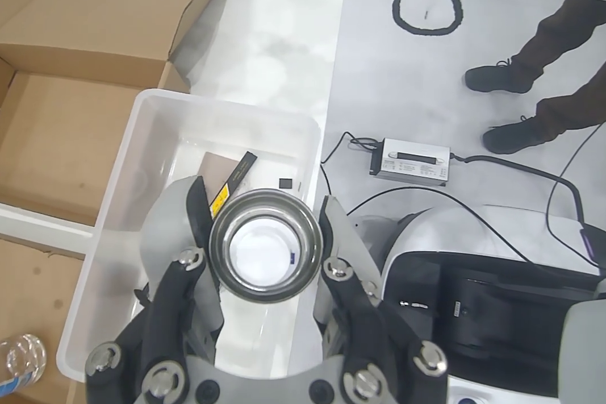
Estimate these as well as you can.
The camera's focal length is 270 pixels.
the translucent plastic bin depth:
34.5 cm.
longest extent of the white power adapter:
26.6 cm.
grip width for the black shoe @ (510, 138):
10.5 cm.
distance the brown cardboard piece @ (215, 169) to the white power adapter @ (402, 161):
84.6 cm.
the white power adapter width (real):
14.4 cm.
